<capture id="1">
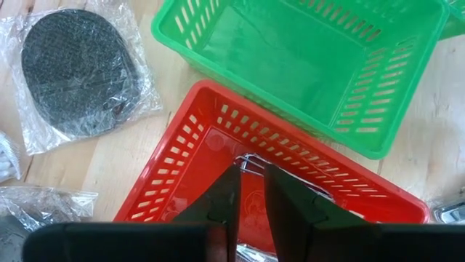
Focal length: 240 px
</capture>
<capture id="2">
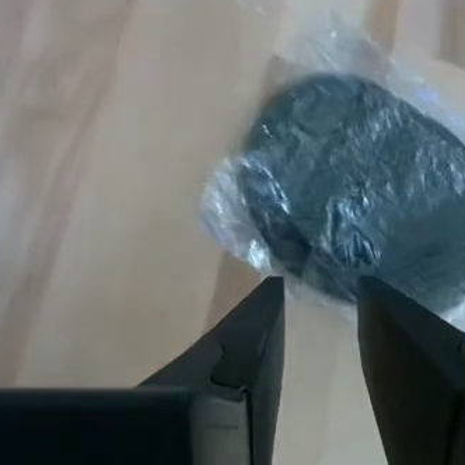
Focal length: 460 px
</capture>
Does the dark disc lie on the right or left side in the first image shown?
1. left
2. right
1
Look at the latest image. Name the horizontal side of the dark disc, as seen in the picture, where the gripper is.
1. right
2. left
2
